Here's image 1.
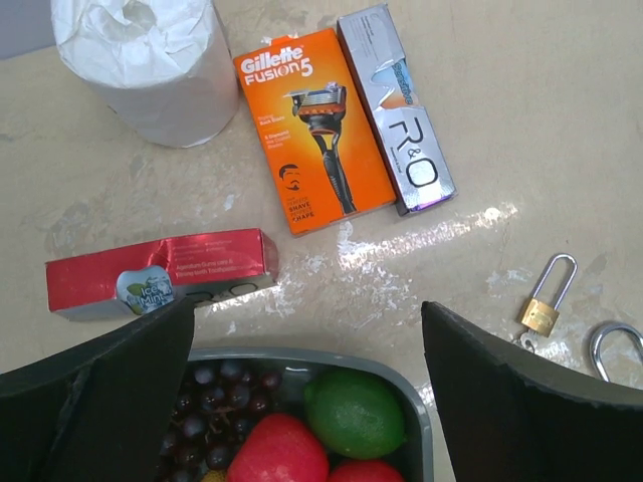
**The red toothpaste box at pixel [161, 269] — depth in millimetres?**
325 mm

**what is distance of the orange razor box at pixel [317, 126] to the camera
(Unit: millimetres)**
359 mm

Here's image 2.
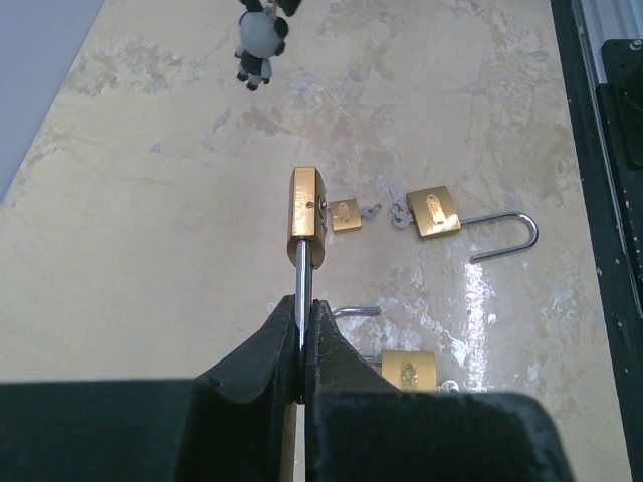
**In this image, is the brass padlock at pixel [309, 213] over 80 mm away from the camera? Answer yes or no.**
yes

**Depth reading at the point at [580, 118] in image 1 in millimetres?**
385 mm

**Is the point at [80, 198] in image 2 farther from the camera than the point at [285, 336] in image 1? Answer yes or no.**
yes

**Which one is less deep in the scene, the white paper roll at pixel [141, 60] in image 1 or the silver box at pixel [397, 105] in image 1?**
the white paper roll

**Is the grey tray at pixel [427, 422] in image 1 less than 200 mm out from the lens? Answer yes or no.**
no

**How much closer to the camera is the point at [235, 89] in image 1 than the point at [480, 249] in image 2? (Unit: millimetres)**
59 mm

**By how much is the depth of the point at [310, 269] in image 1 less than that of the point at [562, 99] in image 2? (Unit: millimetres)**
126 mm

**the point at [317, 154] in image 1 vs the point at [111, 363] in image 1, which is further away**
the point at [317, 154] in image 1

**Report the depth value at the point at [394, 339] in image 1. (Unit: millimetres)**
362 mm

